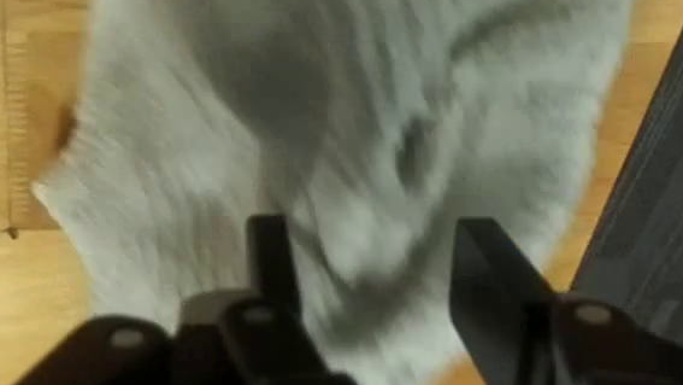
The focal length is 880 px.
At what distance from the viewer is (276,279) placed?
5.62 inches

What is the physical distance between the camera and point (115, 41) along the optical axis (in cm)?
24.8

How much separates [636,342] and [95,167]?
17.7 centimetres

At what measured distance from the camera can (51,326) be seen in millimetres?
332

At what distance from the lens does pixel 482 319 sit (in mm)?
157

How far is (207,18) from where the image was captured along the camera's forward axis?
0.674 feet

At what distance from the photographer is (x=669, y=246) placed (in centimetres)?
143.9

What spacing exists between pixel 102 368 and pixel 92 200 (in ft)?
0.527

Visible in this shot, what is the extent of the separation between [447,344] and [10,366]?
20.1 centimetres

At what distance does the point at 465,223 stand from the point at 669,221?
4.320 ft

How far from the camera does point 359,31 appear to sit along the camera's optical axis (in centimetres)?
20.0

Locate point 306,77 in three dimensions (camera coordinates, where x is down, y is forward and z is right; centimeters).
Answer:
(-2.6, 20.2, -0.8)

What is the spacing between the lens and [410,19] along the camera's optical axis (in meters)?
0.205

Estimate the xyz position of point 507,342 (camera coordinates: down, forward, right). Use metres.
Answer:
(0.023, 0.145, 0.025)

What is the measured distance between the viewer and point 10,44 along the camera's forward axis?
0.259m

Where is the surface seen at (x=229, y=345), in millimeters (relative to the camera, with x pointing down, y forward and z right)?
(21, 121, -15)
